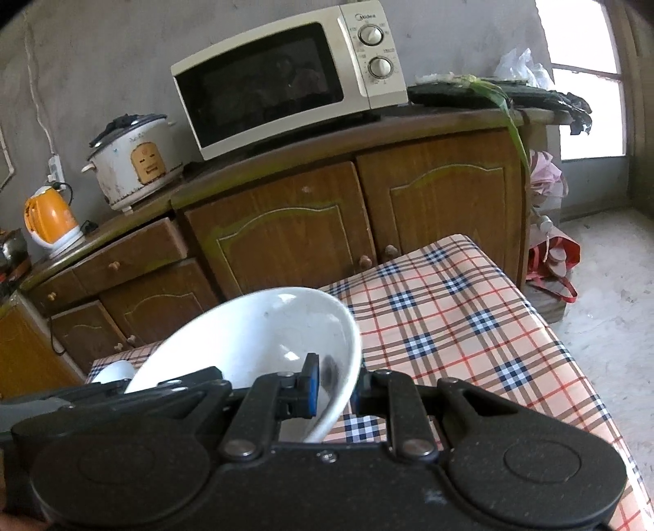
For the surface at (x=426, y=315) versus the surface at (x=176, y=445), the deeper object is the surface at (x=426, y=315).
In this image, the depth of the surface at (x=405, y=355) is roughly 0.411 m.
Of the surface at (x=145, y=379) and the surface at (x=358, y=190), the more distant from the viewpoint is the surface at (x=358, y=190).
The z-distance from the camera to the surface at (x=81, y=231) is 0.834 m.
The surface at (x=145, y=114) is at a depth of 0.842 m.
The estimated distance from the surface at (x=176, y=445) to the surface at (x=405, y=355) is 0.388 m.
